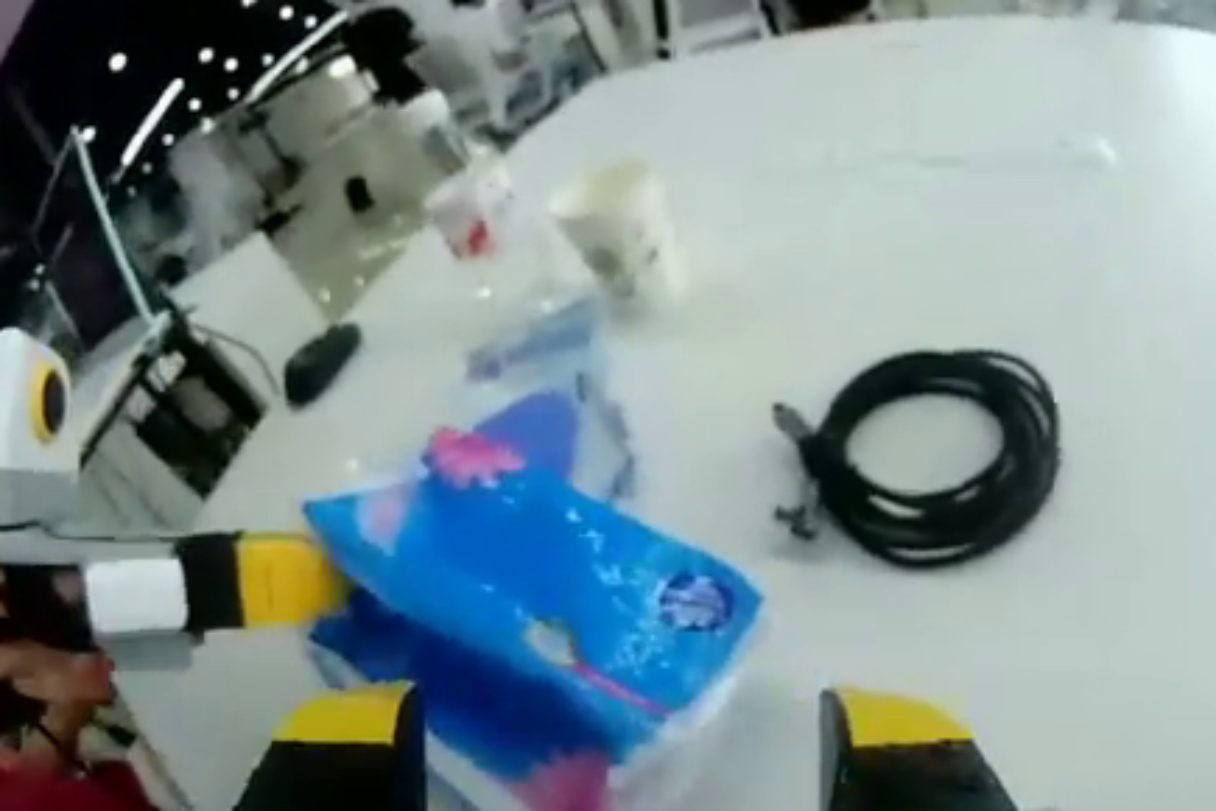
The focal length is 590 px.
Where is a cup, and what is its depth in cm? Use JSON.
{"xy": [610, 211], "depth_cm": 31.5}
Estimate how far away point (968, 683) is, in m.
0.15
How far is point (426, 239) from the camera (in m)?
0.67
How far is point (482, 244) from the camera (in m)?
0.36
